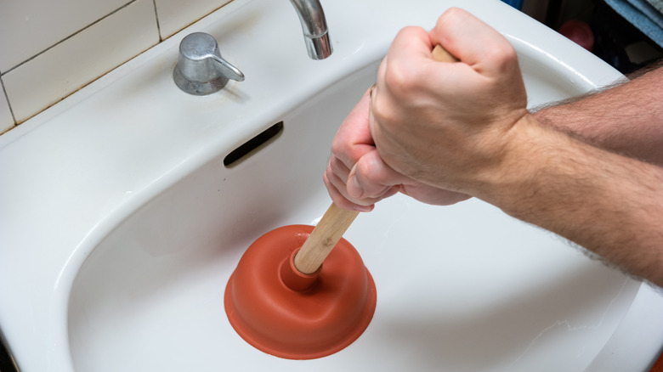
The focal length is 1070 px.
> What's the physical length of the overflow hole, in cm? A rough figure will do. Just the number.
6
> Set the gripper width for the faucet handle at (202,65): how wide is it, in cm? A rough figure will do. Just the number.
5
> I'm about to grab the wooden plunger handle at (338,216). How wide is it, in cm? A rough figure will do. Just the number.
2
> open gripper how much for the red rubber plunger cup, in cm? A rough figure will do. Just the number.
12
